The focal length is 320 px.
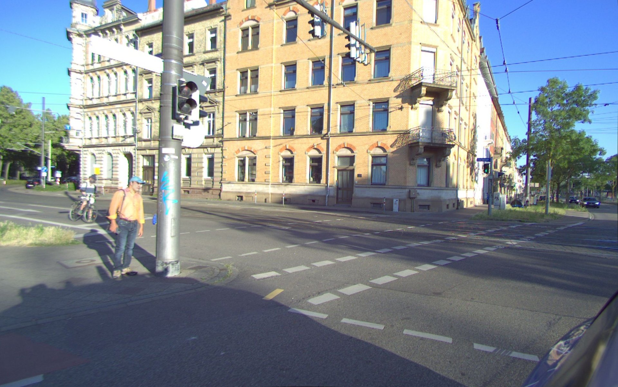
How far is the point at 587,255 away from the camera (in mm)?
7797

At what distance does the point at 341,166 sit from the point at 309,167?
2.54m

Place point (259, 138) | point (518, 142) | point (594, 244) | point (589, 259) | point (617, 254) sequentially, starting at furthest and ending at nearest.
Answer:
point (518, 142) → point (259, 138) → point (594, 244) → point (617, 254) → point (589, 259)

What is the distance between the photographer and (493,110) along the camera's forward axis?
46.1 meters

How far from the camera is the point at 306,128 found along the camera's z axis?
78.2 ft

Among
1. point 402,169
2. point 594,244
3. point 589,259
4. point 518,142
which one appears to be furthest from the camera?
point 518,142

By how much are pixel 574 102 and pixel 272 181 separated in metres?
28.0

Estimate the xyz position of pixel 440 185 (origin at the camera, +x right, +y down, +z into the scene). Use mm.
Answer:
(9046, -280, 21308)

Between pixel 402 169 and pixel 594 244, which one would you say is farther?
pixel 402 169

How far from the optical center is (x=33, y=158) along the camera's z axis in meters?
74.1

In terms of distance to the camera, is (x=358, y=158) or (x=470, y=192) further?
(x=470, y=192)

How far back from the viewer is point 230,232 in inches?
416

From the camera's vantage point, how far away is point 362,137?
71.9 feet

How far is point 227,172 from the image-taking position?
26850 millimetres

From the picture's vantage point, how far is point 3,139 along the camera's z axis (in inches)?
2317

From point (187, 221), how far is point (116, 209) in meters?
8.03

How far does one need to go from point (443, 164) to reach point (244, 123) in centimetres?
1571

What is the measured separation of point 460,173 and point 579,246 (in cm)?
1728

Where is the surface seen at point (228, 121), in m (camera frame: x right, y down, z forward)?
(-6.42, -5.49, 26.81)

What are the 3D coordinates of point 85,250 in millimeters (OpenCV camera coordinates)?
(-5183, 1374, 7563)

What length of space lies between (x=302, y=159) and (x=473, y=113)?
18.0m

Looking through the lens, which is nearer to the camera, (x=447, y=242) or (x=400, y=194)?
(x=447, y=242)

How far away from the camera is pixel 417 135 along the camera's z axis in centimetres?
2071
